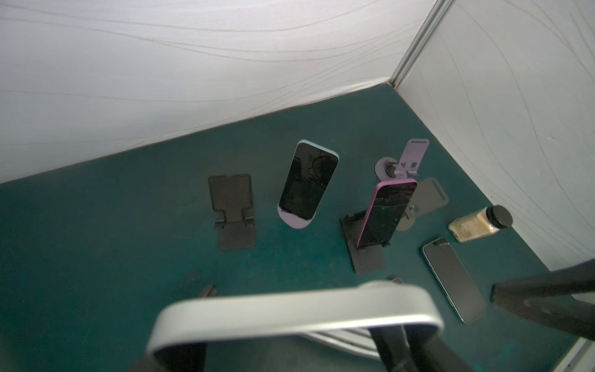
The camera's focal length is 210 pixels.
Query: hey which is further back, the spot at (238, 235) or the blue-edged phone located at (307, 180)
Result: the spot at (238, 235)
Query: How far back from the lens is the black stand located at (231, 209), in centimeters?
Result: 37.2 cm
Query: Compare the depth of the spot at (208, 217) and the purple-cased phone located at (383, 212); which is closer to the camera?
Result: the purple-cased phone located at (383, 212)
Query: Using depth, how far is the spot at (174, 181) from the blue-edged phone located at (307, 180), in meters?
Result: 0.303 m
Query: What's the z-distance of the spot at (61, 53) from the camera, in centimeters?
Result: 30.5 cm
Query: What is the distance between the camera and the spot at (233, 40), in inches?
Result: 15.6 in
